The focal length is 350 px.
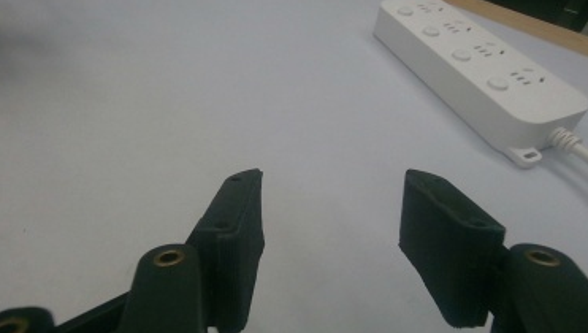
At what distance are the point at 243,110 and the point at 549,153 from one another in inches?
9.08

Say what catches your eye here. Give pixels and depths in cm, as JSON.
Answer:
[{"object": "power strip", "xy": [476, 65], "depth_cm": 26.9}]

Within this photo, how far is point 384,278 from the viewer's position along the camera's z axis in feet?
0.601

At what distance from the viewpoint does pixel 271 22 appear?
379 mm

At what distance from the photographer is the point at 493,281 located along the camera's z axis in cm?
7.3

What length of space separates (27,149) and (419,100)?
0.299 m

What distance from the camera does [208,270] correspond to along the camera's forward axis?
0.072 meters

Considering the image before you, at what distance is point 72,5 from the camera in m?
0.396

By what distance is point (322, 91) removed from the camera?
0.296 metres

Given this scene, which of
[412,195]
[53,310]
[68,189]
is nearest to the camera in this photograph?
[412,195]

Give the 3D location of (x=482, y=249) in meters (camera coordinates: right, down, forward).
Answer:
(0.040, 0.017, 0.071)

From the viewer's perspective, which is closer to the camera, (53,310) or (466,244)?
(466,244)

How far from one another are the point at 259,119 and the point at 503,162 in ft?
0.592

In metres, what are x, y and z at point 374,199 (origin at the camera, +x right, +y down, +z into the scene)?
(0.051, 0.021, 0.219)

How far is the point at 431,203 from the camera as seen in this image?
0.084 m

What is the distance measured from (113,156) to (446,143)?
239 mm

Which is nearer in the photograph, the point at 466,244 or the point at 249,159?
the point at 466,244

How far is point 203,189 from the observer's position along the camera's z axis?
22.1cm
